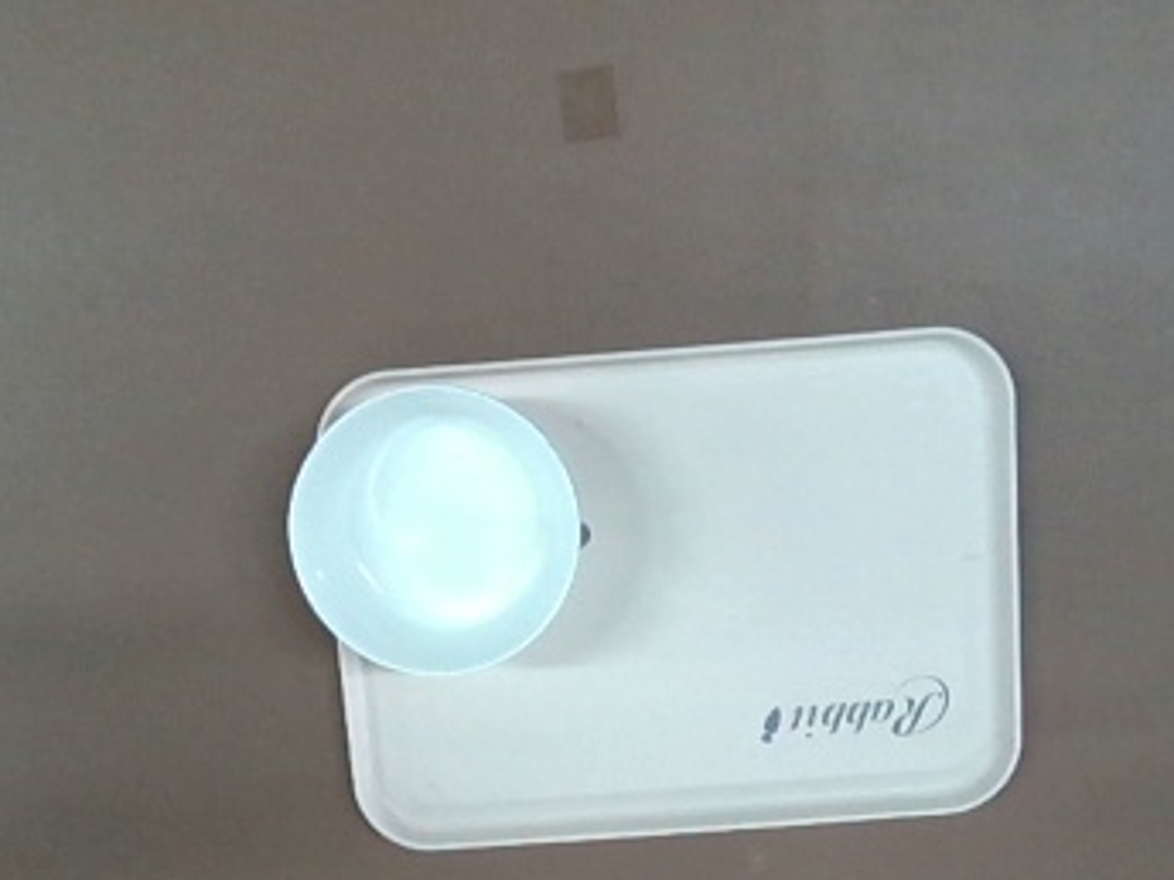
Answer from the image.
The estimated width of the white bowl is 119mm.
